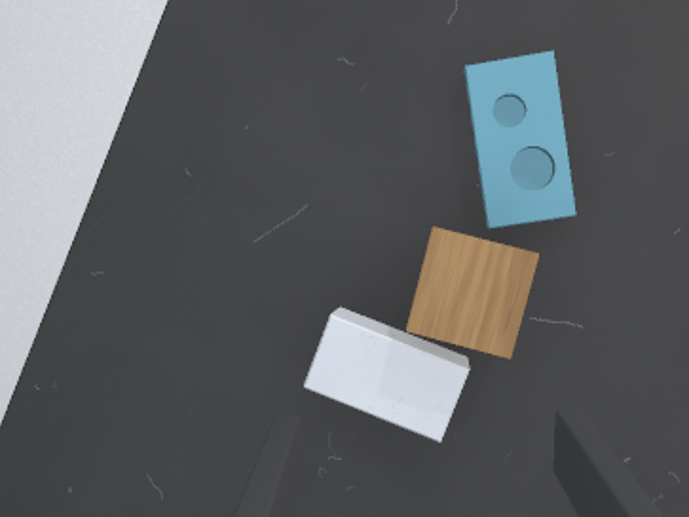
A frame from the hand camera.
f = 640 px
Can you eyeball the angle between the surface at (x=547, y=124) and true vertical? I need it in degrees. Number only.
90
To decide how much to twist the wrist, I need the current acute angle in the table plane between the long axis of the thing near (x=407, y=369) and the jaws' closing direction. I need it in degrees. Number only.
22
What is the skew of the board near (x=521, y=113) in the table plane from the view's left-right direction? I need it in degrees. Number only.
81
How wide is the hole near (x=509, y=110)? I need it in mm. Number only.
13
